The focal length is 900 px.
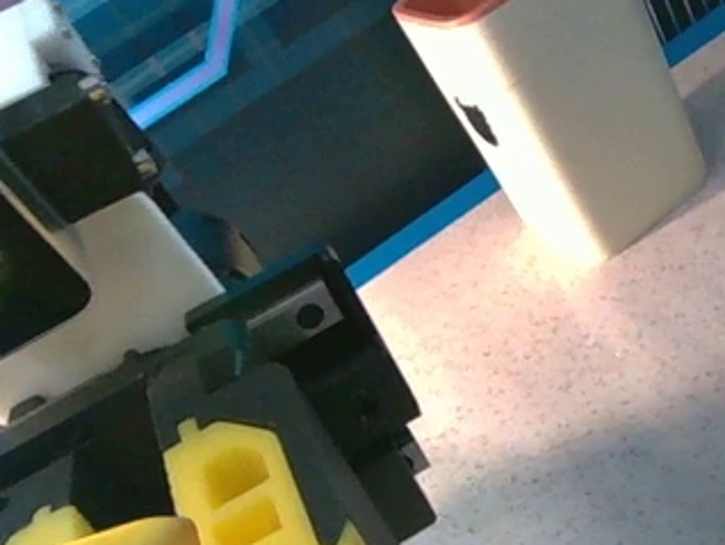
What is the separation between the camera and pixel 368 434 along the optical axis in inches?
7.71

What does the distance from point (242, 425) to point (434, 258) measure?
0.59m

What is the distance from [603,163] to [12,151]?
47.8 cm

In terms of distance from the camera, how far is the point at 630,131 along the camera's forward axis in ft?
1.89

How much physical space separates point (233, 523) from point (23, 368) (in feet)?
0.22

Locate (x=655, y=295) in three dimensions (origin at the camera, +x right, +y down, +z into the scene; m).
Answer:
(0.187, 0.015, 0.553)

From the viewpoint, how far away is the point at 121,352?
19.6 centimetres

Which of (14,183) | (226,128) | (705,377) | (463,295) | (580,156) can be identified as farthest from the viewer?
(226,128)

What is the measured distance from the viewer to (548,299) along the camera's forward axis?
0.61 meters

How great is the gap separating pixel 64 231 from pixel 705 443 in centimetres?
37.4

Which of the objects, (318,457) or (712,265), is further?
(712,265)

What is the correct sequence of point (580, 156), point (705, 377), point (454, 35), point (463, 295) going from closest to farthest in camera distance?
point (705, 377) < point (454, 35) < point (580, 156) < point (463, 295)

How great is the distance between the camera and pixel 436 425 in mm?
577

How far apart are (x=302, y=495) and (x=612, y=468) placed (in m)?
0.36

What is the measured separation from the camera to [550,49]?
53.5cm

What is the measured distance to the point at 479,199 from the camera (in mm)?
804

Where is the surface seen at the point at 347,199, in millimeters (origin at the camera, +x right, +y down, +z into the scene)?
(-11, -67, 820)

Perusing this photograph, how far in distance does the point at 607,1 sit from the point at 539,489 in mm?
297

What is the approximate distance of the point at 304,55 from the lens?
761mm

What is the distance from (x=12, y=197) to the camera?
147 mm

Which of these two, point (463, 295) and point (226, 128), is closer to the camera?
point (463, 295)

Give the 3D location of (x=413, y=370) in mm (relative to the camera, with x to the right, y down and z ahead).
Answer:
(38, 69, 636)
